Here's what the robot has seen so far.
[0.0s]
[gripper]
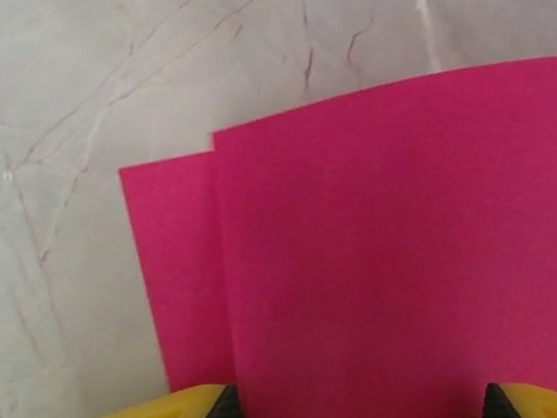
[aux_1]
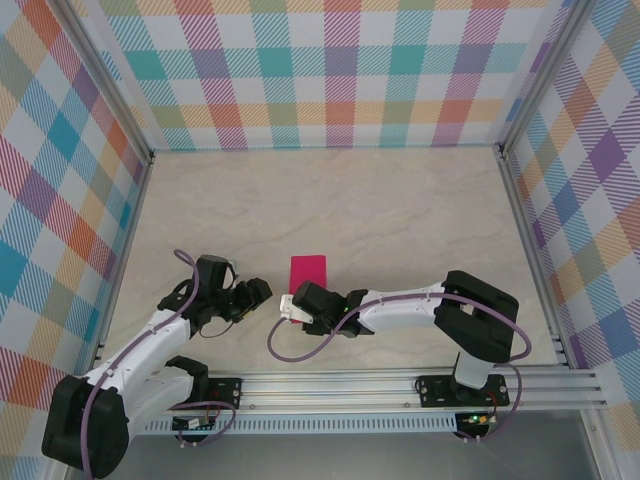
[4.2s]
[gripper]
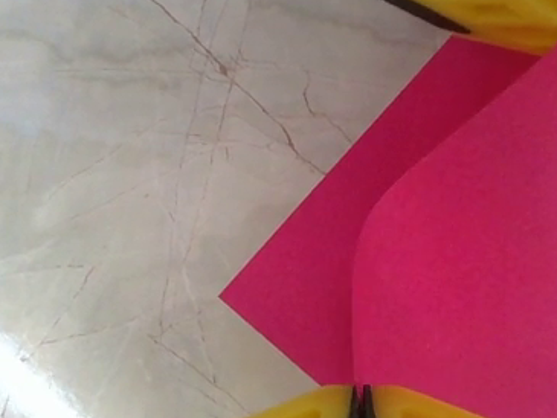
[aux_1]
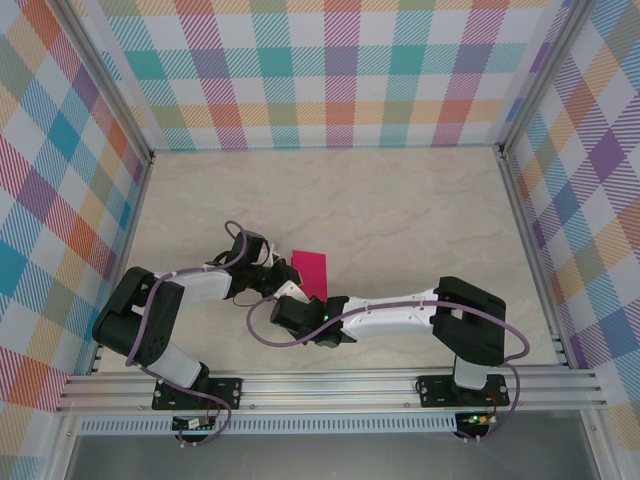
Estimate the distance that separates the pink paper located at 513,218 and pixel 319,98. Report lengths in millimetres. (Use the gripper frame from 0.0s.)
About 46 mm apart.
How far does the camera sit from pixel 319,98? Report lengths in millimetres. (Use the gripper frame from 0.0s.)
Approximately 112 mm.
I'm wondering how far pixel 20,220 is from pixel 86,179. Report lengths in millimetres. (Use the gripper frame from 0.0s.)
12 mm or so.
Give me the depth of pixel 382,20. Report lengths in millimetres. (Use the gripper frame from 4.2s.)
Pixel 382,20 sits about 140 mm away.
